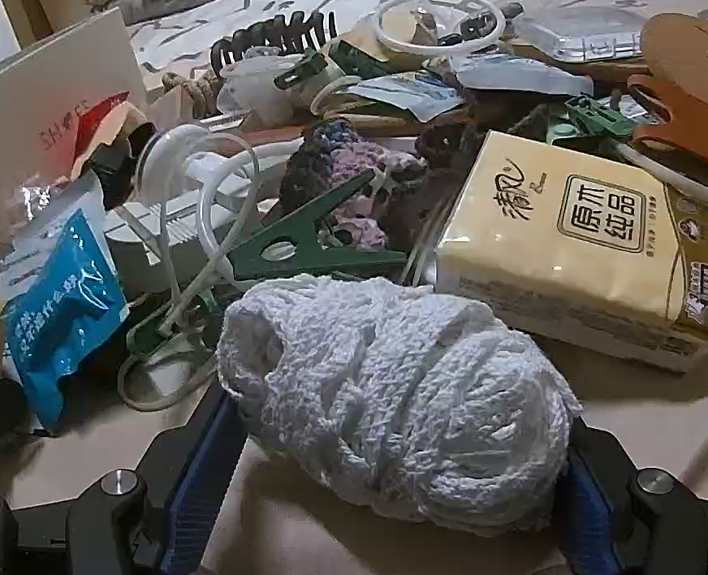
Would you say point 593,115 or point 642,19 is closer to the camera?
point 593,115

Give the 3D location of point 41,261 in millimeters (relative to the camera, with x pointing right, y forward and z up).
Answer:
(-141, 195, 9)

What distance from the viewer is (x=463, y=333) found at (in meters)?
0.09

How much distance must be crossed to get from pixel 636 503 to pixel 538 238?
2.60 inches

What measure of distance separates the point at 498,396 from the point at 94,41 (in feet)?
1.39

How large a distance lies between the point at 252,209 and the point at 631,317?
0.435ft

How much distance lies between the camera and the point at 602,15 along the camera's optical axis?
0.22 m

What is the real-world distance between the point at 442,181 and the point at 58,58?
1.086ft

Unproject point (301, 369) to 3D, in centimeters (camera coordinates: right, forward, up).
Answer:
(-0.9, 8.8, -1.5)

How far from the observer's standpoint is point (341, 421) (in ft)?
0.28

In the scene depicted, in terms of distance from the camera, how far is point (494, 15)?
268 millimetres

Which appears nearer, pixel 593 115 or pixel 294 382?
pixel 294 382

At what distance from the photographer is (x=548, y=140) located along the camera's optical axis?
16.0 cm

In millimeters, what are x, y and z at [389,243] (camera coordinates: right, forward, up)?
(11, 152, 13)

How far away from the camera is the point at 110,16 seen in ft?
1.17

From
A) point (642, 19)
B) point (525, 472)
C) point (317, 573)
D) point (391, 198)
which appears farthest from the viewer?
point (642, 19)

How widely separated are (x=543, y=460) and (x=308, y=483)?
0.06m

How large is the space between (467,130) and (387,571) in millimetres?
127

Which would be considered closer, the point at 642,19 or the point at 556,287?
the point at 556,287

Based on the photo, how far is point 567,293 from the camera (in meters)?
0.11

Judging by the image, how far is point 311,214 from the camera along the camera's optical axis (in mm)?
144

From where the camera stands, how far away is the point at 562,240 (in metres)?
0.11

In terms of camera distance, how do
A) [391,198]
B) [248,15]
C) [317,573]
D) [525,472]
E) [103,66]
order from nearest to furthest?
[525,472] < [317,573] < [391,198] < [103,66] < [248,15]
